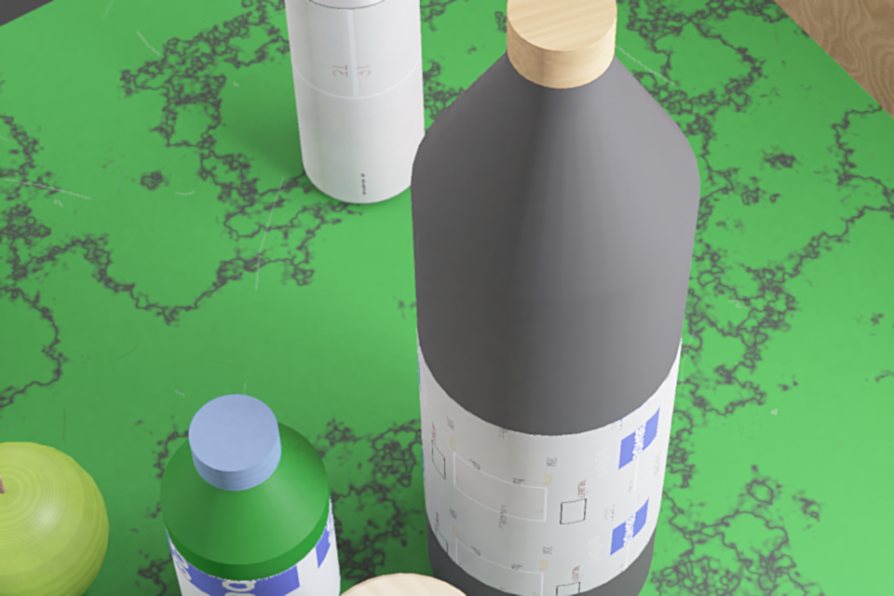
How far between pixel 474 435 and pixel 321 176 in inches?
9.77

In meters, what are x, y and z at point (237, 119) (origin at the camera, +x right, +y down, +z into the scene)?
(-0.093, -0.079, 0.993)

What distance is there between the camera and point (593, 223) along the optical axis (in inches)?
25.42

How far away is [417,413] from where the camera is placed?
0.91 metres

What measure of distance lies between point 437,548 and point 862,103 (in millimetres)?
303

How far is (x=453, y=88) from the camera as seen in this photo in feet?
3.29

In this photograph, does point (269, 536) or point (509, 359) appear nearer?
point (509, 359)

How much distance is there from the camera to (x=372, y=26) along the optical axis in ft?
2.85

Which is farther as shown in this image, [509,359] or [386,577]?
[386,577]

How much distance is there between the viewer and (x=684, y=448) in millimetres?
896

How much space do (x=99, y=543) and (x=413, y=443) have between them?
13.7cm

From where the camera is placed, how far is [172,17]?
3.371 ft

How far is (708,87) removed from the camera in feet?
3.28

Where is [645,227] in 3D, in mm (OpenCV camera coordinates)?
(58, -21, 655)

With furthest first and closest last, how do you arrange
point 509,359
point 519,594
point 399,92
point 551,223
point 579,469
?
1. point 399,92
2. point 519,594
3. point 579,469
4. point 509,359
5. point 551,223

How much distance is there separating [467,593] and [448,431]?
10.9 cm

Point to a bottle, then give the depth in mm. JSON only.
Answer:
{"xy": [549, 312], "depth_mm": 661}

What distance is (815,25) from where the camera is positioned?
100.7cm
